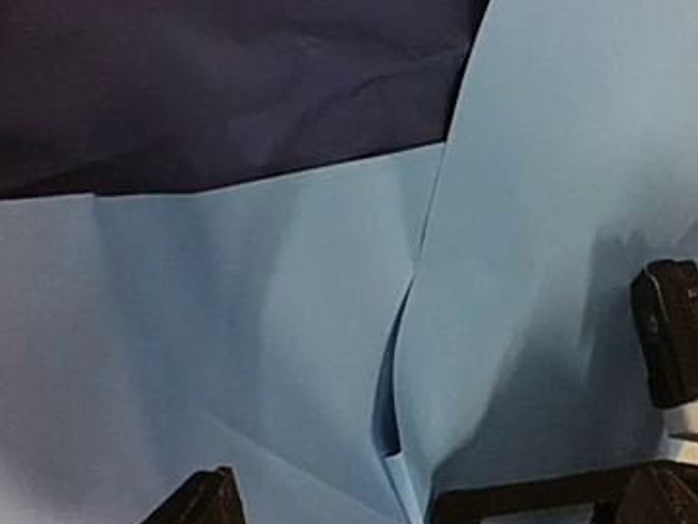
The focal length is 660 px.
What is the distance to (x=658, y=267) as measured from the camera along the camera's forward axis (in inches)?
8.95

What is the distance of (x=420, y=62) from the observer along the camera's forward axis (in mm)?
222

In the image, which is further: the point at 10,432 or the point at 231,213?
the point at 231,213

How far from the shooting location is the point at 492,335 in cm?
23.7

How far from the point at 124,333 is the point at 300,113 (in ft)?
0.274

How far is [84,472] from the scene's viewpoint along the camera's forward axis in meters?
0.160

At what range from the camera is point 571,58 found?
0.782ft

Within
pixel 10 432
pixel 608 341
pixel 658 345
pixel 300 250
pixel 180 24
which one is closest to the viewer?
pixel 10 432

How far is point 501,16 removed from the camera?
0.758ft

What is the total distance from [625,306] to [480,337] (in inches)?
2.67

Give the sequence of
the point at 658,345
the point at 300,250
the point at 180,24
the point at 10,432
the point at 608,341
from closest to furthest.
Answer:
the point at 10,432
the point at 180,24
the point at 300,250
the point at 658,345
the point at 608,341

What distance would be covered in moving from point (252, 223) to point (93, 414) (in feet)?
0.230

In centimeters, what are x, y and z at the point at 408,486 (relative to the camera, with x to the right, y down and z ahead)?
(1.8, 7.5, 21.2)

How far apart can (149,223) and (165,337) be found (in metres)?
0.030

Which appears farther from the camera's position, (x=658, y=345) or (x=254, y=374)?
(x=658, y=345)

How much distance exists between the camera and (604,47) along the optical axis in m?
0.240

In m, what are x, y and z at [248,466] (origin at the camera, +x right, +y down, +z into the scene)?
(-0.030, 0.060, 0.186)

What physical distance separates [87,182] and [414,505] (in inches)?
5.67

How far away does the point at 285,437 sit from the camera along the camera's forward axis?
0.631ft

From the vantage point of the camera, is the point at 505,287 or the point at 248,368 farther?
the point at 505,287

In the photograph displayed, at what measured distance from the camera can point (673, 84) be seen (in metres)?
0.249

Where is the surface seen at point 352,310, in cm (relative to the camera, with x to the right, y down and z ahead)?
(0.1, 1.5, 20.8)

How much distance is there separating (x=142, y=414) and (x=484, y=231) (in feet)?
0.442
